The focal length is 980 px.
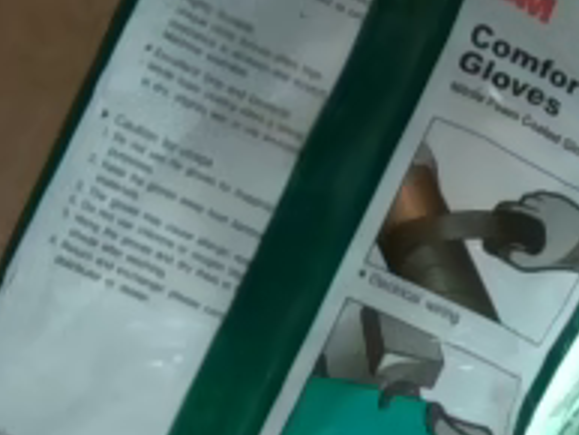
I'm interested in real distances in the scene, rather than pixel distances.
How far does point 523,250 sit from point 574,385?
0.04 m

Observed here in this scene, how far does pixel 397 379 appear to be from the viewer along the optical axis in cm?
22.5

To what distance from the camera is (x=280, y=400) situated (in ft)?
0.75

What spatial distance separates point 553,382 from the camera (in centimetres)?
23.5

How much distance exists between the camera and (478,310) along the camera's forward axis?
225 millimetres

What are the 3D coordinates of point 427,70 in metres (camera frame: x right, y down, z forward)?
(0.034, -0.035, 0.237)

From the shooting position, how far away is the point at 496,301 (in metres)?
0.23

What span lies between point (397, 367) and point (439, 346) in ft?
0.04

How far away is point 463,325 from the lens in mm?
225

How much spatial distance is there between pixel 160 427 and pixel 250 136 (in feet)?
0.23

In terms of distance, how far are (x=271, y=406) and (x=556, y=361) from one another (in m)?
0.07

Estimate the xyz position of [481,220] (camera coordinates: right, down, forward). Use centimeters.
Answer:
(4.5, 0.1, 22.8)

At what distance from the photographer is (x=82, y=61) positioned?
257mm

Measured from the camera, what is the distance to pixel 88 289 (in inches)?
9.53

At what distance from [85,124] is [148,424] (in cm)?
7.2

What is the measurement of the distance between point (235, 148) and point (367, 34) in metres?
0.04

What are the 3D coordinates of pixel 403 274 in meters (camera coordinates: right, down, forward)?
(0.027, 0.013, 0.228)

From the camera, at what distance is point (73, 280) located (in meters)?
0.24
